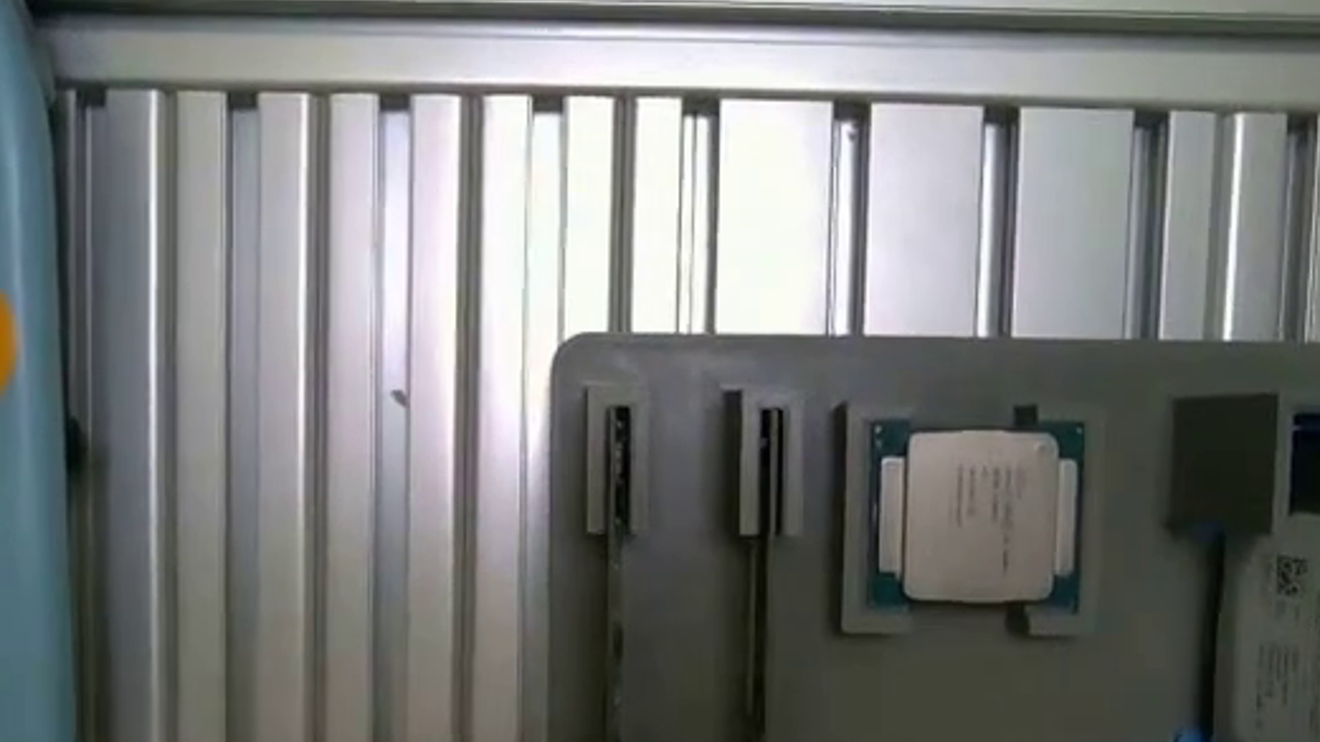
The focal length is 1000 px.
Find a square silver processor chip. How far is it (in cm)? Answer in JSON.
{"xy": [976, 502], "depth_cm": 24.3}
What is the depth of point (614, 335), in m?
0.256
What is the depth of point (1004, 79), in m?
0.259
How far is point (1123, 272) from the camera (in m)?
0.261
